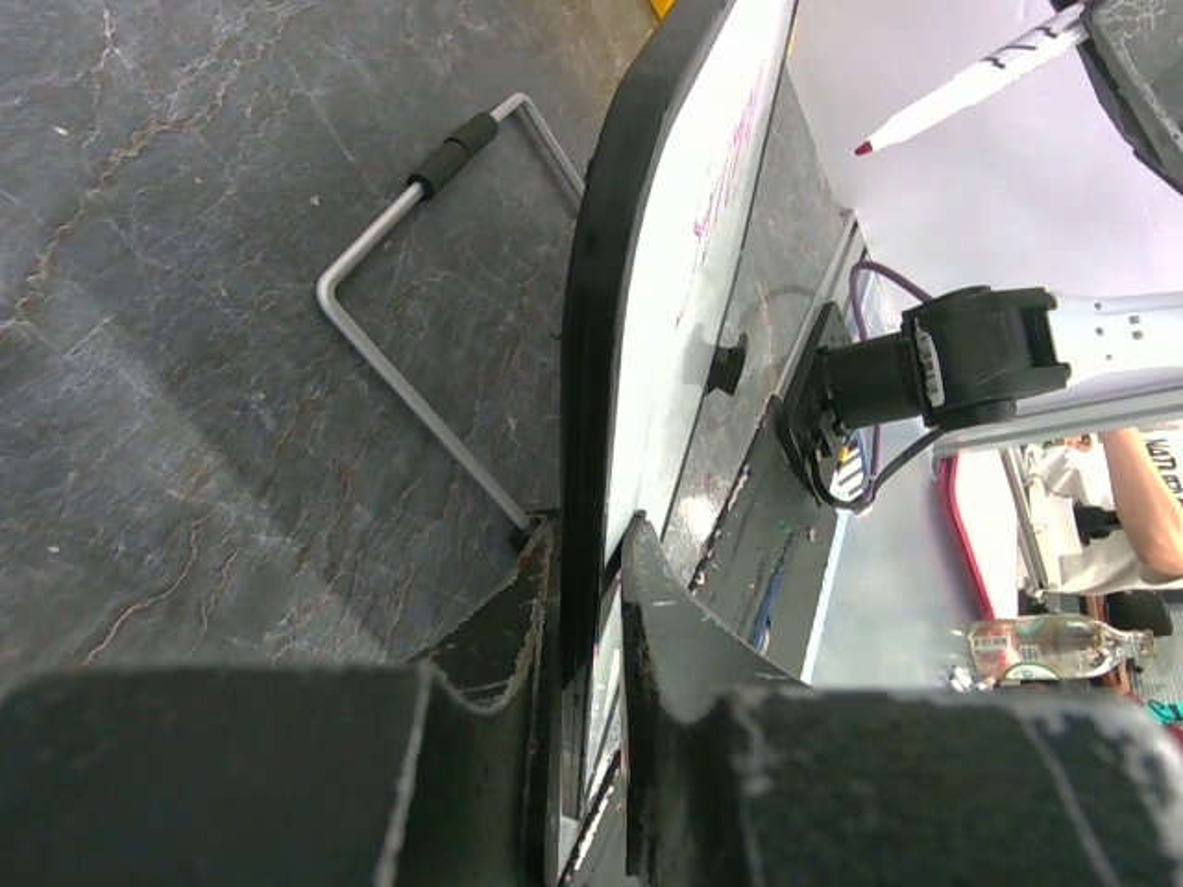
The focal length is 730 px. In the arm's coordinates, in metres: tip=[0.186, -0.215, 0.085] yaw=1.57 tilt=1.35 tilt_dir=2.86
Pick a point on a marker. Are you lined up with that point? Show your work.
Marker: pixel (1061, 32)
Where the gripper would land, going straight down: (355, 582)
Gap right in the image: about 0.087 m
Gap up in the image: about 0.145 m
Image right, in the arm's axes = (cos(yaw), sin(yaw)) = (cos(1.57), sin(1.57)) = (0.001, 1.000)
Image up, in the arm's axes = (-sin(yaw), cos(yaw)) = (-1.000, 0.001)
Move = gap right * image right + gap up * image up = 0.087 * (0.001, 1.000) + 0.145 * (-1.000, 0.001) = (-0.145, 0.087) m
New position = tip + move = (0.186, -0.215) + (-0.145, 0.087) = (0.041, -0.128) m
Distance to move = sqrt((-0.145)^2 + 0.087^2) = 0.169 m
Lined up (within 0.02 m)? 0.169 >= 0.02, so no
